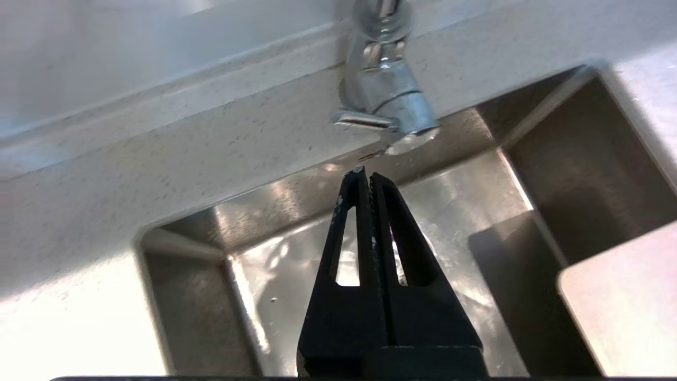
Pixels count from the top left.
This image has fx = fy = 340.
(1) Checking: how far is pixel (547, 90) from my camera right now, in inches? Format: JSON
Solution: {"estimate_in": 15.6}
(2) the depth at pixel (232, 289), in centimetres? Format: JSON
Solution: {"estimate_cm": 50.3}
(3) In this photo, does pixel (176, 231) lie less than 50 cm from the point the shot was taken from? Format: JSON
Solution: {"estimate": true}
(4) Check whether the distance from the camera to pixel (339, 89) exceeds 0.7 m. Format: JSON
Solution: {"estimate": false}
